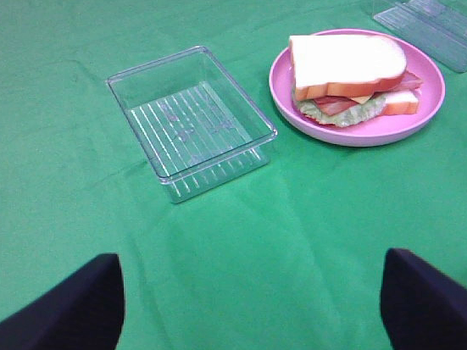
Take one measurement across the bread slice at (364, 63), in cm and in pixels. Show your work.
True size ≈ 13.3 cm
Endpoints: (293, 68), (406, 61)
Size in pixels = √((406 - 293)² + (68 - 61)²) = 113 px
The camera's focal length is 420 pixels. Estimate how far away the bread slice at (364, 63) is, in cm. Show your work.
Depth = focal length × true size / size in pixels = 420 × 13.3 / 113 = 49.4 cm
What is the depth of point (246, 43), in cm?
62.8
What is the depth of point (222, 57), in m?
0.608
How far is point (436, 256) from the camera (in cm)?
39.0
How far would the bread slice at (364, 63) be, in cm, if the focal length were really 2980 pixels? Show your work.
Depth = focal length × true size / size in pixels = 2980 × 13.3 / 113 = 350.7 cm
